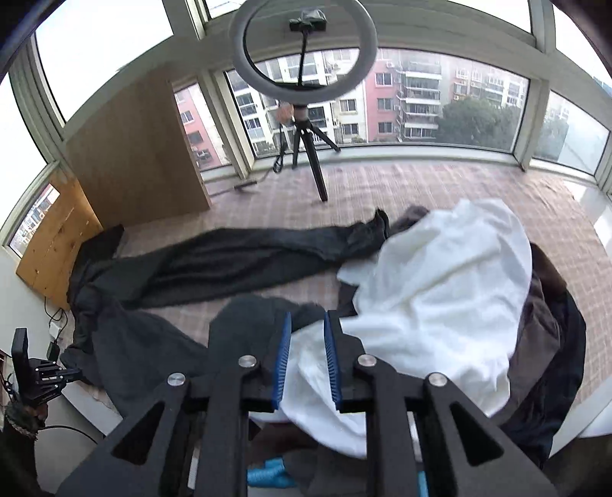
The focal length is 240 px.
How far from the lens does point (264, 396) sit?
0.210 ft

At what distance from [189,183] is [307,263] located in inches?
14.94

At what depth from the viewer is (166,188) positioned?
519mm

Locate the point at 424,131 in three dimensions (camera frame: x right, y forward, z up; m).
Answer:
(0.324, 0.522, 0.345)

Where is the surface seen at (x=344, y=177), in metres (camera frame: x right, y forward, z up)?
(0.081, 0.488, 0.173)

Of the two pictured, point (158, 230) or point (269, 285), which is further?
point (158, 230)

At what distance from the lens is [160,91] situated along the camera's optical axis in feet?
1.133

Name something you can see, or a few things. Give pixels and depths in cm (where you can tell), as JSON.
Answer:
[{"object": "white garment", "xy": [440, 287]}, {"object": "tripod", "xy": [306, 134], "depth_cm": 43.5}, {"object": "window", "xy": [220, 130]}, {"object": "wooden panel", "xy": [134, 153], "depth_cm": 44.3}]

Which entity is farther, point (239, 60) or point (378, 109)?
point (378, 109)

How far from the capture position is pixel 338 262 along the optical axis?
1.177 ft

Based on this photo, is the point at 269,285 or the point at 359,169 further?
the point at 359,169

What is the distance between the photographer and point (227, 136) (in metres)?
0.528

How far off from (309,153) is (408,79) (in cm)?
33.2

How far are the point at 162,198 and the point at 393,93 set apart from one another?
2.182 ft

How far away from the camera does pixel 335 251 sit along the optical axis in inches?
14.29

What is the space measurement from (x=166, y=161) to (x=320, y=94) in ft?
1.295

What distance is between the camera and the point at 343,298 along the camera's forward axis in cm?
32.2

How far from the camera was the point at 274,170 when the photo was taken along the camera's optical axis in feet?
1.823
